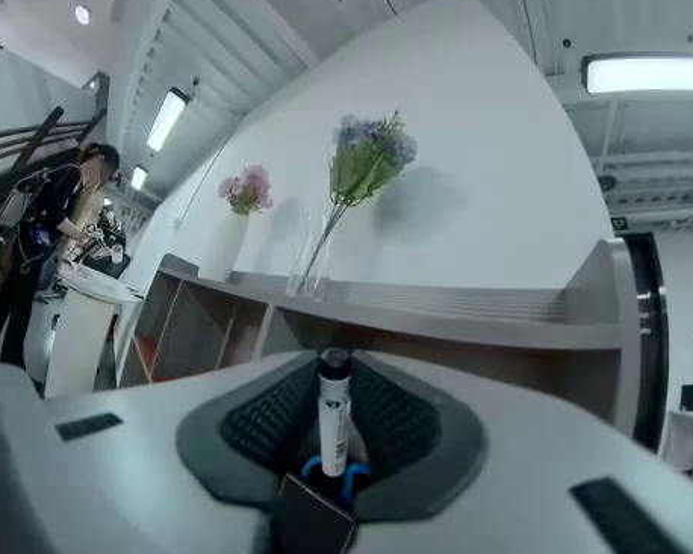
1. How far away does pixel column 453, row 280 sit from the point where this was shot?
247 mm
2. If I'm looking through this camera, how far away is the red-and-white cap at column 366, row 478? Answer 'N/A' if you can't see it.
N/A
